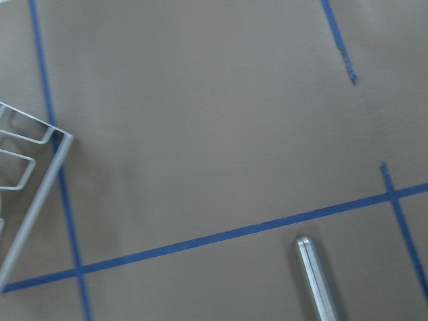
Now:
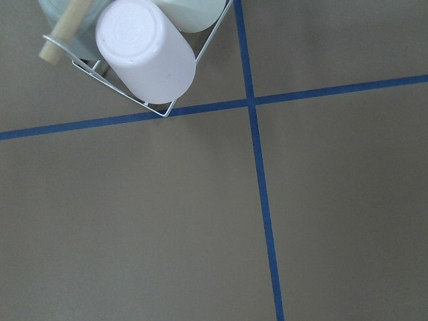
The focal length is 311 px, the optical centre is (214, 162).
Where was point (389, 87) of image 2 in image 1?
[259, 233]
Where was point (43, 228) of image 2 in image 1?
out of view
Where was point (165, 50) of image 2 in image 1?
out of view
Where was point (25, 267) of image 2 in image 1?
out of view
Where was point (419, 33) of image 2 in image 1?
[281, 175]
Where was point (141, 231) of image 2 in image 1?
out of view
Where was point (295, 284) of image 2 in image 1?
out of view
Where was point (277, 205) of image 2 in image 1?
out of view
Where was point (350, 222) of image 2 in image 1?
out of view
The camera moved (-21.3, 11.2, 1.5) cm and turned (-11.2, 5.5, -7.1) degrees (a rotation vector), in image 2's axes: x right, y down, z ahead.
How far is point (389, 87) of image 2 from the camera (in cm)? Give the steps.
In image 1: (259, 233)
Lens distortion: small
Corrected for the turn = (259, 233) rotated by (11.2, -5.5, 7.1) degrees = (223, 174)
Shift in x = 223 - 389 = -166 px
Pixels from centre = 223 - 214 = 9 px
Depth = (focal length * move right - pixels from centre * move ahead) / shift = (311 * (-21.3) - 9 * 1.5) / (-166) = (-6624.3 - 13.5) / (-166) = -6637.8 / (-166) = 40.0 cm
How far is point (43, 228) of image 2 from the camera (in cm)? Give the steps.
In image 1: out of view, so can't triangulate
Depth by eye ~ 40.1 cm
